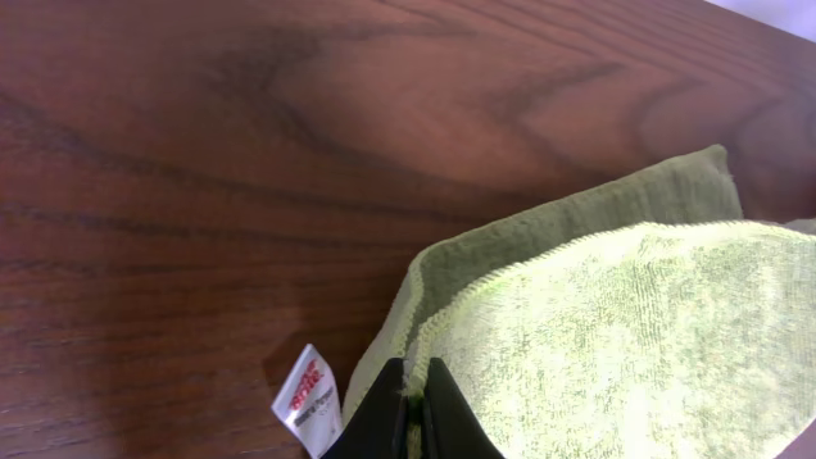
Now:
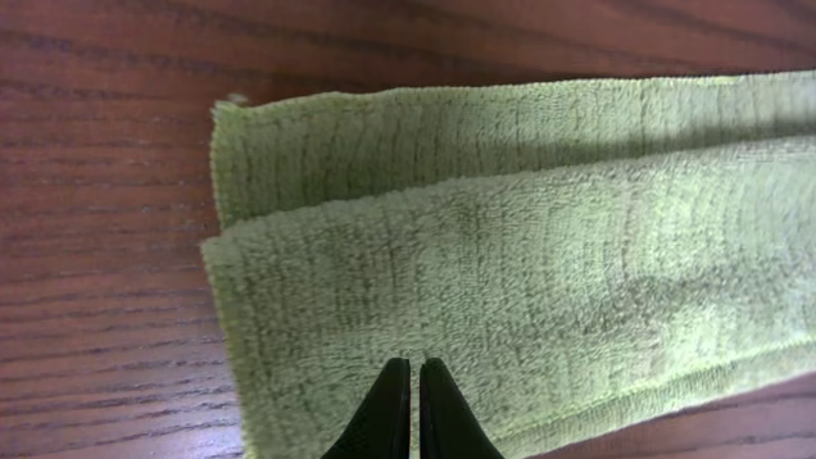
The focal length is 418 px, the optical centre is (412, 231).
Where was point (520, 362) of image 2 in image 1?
out of view
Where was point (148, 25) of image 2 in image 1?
[201, 198]
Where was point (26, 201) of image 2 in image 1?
[67, 381]
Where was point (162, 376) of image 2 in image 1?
out of view
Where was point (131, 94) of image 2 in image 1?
[182, 262]
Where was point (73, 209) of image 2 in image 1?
[117, 383]
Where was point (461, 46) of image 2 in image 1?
[457, 206]
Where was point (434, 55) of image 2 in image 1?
[437, 214]
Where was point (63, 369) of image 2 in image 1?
out of view
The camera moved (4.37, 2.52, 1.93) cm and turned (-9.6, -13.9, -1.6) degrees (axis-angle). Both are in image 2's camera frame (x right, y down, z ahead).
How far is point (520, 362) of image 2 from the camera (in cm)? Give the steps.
Same point in image 1: out of view, so can't triangulate
Depth by eye ≈ 13.7 cm
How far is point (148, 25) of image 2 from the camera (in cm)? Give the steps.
Same point in image 1: (201, 198)
Lens distortion: small
Without the rotation = (201, 198) rotated by (9.6, 13.9, 1.6) degrees = (315, 127)
Parallax in x = 315 − 148 = 167 px
Pixels from centre = 315 − 412 = -97 px
Depth = (focal length × move right − pixels from centre × move ahead) ÷ parallax = (418 × 4.37 − (-97) × 1.93) ÷ 167 = (1826.66 − (-187.21)) ÷ 167 = 2013.87 ÷ 167 = 12.1 cm
